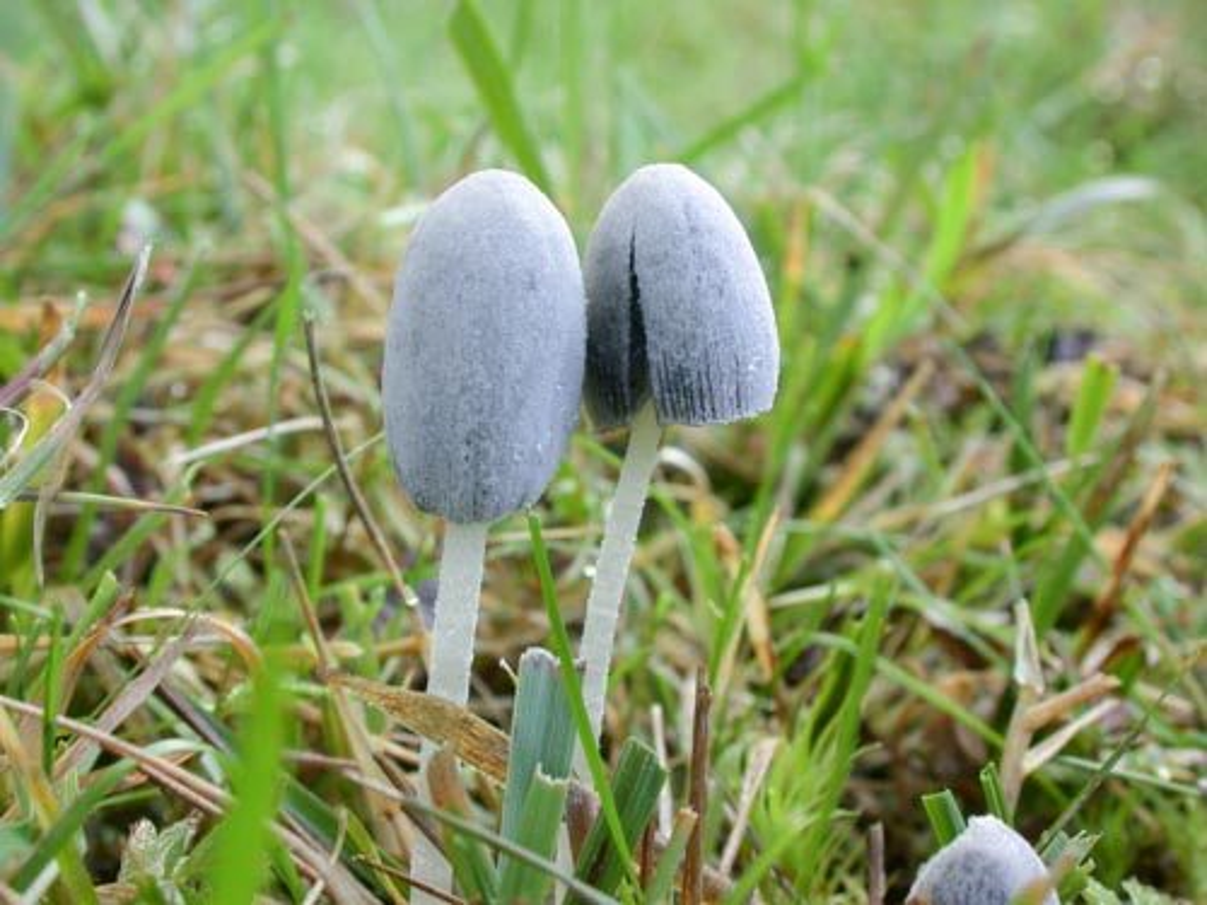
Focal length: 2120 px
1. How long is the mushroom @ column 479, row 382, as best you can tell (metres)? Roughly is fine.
roughly 0.05 metres
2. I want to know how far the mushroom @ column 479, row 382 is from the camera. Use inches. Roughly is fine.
roughly 6 inches
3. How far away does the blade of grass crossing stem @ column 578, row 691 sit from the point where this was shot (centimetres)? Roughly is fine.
roughly 15 centimetres
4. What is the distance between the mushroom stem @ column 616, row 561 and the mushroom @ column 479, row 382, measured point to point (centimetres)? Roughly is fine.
roughly 2 centimetres
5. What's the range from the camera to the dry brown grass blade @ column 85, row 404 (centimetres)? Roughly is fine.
roughly 17 centimetres
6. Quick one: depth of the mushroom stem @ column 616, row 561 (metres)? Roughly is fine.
roughly 0.16 metres
